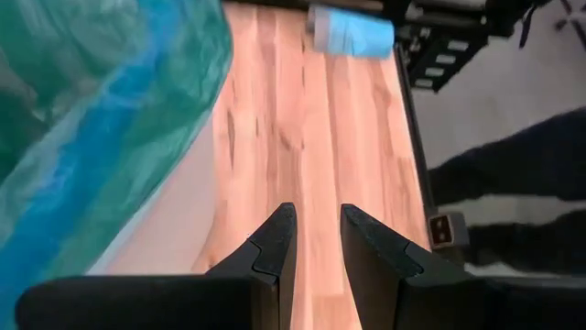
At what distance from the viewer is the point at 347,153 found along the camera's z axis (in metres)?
0.47

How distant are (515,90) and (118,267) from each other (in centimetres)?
204.9

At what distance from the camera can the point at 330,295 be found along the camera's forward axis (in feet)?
1.27

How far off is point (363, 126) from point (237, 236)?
270 millimetres

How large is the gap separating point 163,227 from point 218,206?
0.242 feet

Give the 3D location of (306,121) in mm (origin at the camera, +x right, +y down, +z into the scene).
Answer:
(18, -75, 481)

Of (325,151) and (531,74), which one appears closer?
(325,151)

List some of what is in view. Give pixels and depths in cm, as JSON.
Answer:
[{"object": "small bright-blue roll", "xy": [352, 33], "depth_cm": 53.6}]

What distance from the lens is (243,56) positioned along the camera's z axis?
507 millimetres

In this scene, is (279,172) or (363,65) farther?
(363,65)

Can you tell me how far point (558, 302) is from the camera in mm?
36

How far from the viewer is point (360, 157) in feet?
1.55

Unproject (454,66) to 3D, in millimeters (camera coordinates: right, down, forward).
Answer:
(377, -240, 697)

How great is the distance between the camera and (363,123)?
49.9 centimetres

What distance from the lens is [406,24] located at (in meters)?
0.60

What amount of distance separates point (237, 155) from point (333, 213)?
0.538 ft

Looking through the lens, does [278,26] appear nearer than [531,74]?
Yes

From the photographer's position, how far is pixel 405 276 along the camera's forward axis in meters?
0.06
